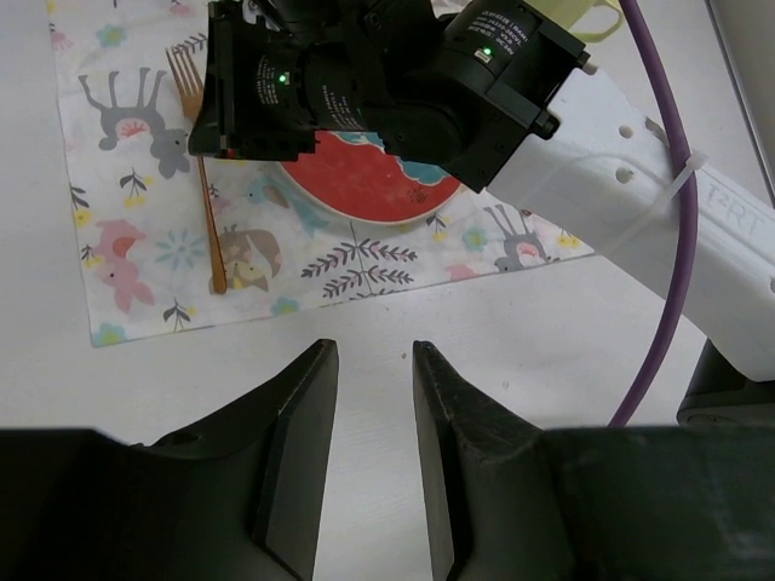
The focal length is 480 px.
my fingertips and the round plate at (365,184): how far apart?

I estimate 32.6 centimetres.

